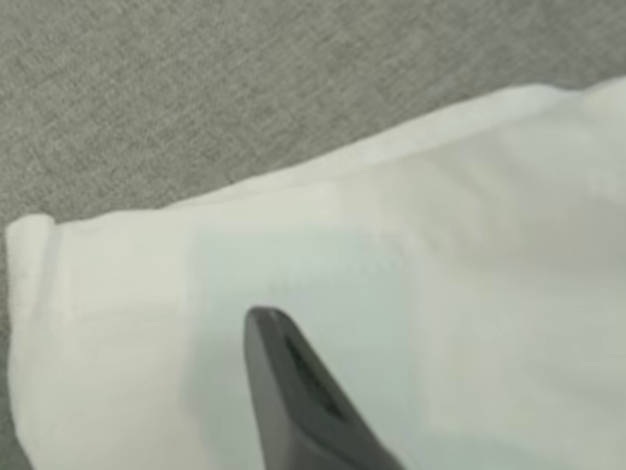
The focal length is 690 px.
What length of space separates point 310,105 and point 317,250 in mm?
29

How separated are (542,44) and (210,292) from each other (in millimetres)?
77

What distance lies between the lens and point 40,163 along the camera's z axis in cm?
13.0

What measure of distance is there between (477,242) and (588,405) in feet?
0.10

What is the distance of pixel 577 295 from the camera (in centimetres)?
13.1

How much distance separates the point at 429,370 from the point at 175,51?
0.254 feet

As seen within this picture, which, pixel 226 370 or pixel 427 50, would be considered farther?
pixel 427 50

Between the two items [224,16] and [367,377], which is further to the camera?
[224,16]

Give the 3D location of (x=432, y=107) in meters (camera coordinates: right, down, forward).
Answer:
(0.021, -0.023, 0.142)

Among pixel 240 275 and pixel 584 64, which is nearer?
pixel 240 275

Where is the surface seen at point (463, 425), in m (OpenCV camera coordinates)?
(0.023, 0.031, 0.122)

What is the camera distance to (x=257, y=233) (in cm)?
13.2

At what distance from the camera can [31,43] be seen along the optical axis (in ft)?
0.46

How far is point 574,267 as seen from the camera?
0.435 feet

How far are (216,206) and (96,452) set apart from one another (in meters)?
0.05

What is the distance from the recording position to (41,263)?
122 millimetres

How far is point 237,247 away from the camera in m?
0.13

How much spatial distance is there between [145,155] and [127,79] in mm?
18

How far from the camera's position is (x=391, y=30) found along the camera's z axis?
5.80 inches

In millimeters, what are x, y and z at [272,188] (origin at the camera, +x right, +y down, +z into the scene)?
(-8, -9, 134)

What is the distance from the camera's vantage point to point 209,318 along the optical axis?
0.12 meters
